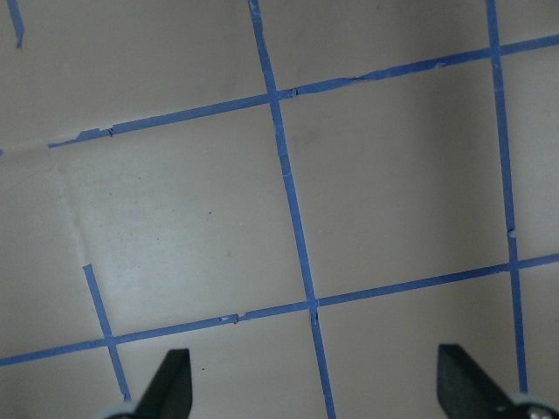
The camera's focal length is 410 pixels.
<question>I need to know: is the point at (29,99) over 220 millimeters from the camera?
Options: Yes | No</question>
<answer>Yes</answer>
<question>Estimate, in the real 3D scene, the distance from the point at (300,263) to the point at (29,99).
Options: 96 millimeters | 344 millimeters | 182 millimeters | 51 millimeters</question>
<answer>344 millimeters</answer>
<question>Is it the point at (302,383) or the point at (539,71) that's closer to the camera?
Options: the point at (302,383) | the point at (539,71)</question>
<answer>the point at (539,71)</answer>
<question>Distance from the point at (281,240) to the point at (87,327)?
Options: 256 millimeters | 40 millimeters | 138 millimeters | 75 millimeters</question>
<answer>256 millimeters</answer>
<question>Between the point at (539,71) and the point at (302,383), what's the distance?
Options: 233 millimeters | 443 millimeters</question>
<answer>443 millimeters</answer>
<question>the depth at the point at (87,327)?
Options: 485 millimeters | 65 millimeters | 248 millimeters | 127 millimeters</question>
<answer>485 millimeters</answer>
